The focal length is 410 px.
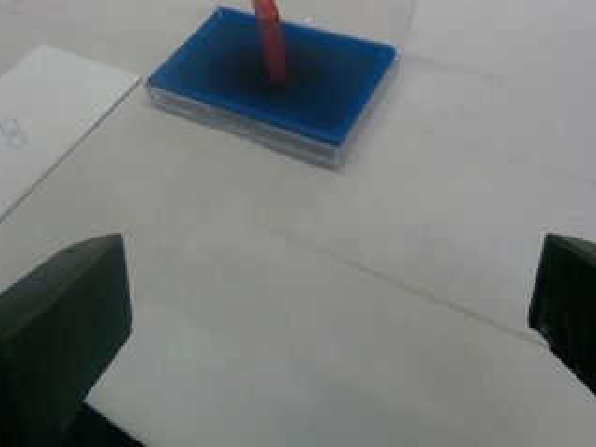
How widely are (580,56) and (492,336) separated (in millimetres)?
196

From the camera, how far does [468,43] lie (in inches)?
10.52

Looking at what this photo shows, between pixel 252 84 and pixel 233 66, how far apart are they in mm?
23

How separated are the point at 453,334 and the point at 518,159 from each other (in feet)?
0.35

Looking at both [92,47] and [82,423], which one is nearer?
[82,423]

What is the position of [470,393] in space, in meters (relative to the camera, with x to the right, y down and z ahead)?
(0.068, 0.068, 0.161)

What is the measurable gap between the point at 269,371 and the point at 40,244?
0.469ft

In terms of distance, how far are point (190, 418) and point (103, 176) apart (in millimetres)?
147

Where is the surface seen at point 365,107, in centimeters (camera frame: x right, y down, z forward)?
(3.8, -6.5, 22.8)

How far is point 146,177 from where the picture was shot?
23.1 cm

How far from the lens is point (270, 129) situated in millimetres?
229

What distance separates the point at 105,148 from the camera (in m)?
0.25

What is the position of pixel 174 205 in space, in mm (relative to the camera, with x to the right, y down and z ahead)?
(-67, -10, 219)

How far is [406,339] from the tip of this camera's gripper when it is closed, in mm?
84

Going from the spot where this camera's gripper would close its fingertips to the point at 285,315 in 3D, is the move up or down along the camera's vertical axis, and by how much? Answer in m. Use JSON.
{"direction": "down", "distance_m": 0.035}

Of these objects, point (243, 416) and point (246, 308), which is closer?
point (243, 416)

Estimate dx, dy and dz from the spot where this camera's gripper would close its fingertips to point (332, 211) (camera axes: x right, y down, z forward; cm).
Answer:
(1.1, -1.3, 9.7)

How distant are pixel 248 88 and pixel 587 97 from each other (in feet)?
0.65

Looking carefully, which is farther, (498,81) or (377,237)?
(498,81)

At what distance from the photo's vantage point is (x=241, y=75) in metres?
0.25

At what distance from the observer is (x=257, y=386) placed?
6.61 inches

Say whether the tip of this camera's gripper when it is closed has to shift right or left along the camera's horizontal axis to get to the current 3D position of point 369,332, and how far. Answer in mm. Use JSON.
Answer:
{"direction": "right", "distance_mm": 24}

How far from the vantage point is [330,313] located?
0.18 meters

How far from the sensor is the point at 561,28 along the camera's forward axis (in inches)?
10.51

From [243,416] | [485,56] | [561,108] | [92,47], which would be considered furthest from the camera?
[92,47]

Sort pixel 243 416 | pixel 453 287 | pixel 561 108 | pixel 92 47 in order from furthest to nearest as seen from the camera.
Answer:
pixel 92 47 → pixel 561 108 → pixel 453 287 → pixel 243 416

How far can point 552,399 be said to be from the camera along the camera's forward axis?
0.16m
